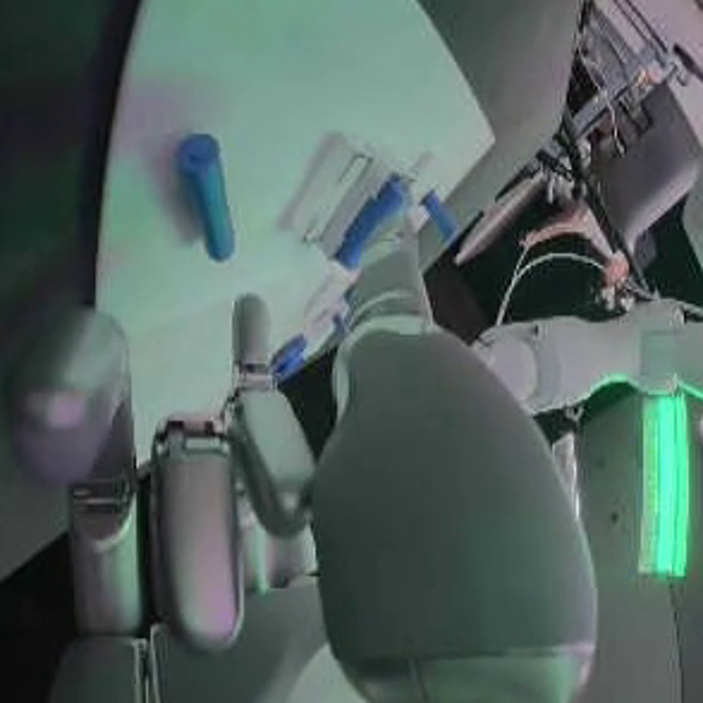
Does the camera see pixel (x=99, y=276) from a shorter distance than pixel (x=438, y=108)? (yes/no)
Yes.

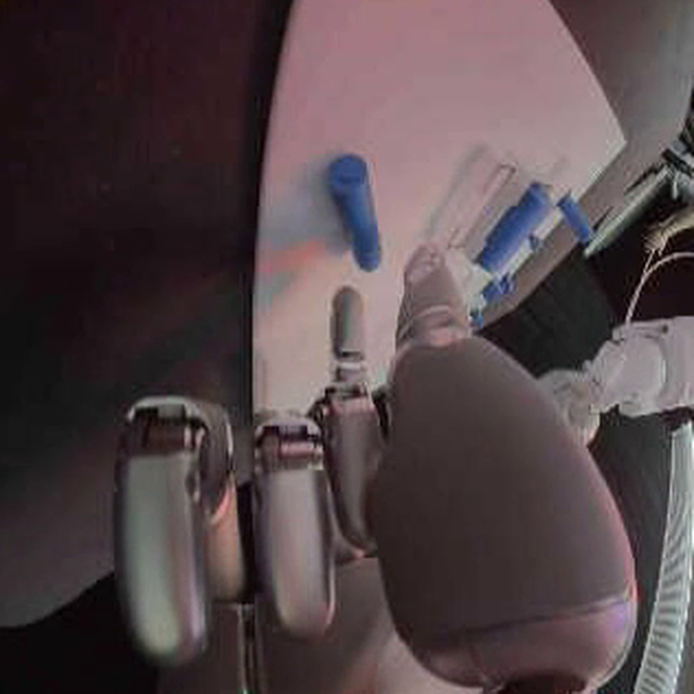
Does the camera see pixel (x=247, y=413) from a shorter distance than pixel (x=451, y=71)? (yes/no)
No.

